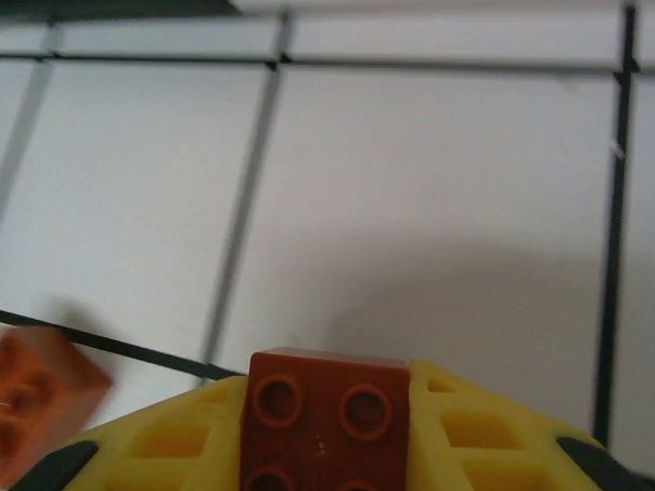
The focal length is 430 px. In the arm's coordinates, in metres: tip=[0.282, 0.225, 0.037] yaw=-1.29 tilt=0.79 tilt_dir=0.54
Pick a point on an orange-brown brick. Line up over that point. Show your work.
Orange-brown brick: pixel (33, 390)
Spot straight below the gripper: (320, 395)
Error right in the picture ~ -0.080 m
Error up in the picture ~ 0.000 m
Picture right, in the arm's axes = (cos(yaw), sin(yaw)) = (cos(-1.29), sin(-1.29)) = (0.277, -0.961)
Picture up, in the arm's axes = (-sin(yaw), cos(yaw)) = (0.961, 0.277)
Move = error right * picture right + error up * picture up = -0.080 * (0.277, -0.961) + 0.000 * (0.961, 0.277) = (-0.022, 0.077) m
Target = tip + move = (0.282, 0.225) + (-0.022, 0.077) = (0.260, 0.302) m
Distance to move = sqrt((-0.022)**2 + 0.077**2) = 0.080 m
Already lined up (within 0.02 m)? 0.080 >= 0.02, so no
